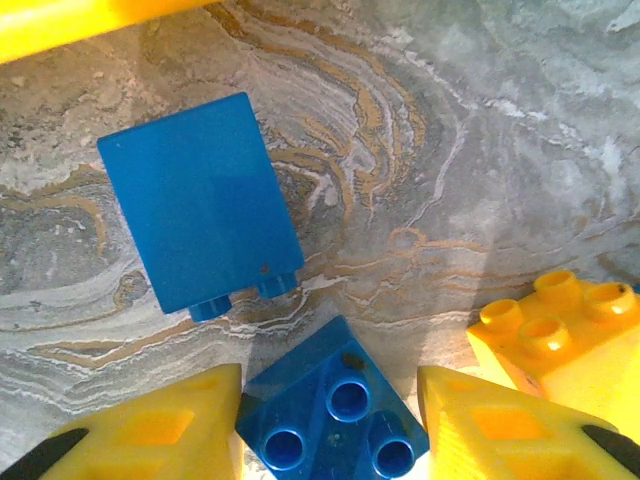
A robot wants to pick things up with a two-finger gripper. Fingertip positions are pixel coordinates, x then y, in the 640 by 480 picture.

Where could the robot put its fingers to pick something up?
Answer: [[103, 253], [326, 176]]

